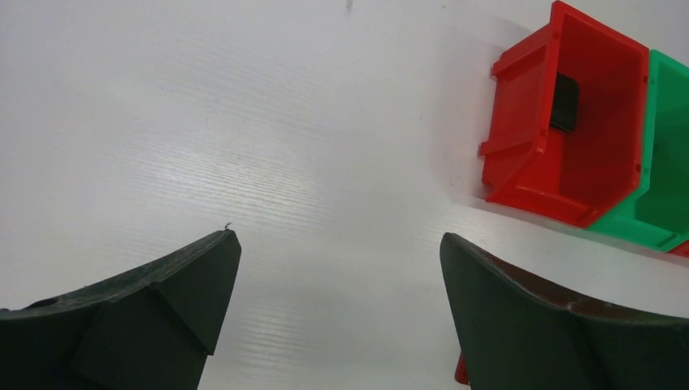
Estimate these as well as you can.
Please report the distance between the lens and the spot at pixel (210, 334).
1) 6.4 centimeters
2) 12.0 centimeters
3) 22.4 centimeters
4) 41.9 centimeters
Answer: 2)
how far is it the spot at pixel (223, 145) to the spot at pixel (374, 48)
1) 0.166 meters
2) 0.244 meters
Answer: 1)
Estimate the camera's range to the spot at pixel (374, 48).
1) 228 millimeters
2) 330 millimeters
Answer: 2)
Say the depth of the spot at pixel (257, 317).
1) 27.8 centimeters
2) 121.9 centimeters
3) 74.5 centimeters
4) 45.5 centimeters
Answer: 1)
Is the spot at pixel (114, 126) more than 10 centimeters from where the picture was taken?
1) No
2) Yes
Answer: 2)
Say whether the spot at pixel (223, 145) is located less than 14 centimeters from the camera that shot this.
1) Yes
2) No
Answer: 2)
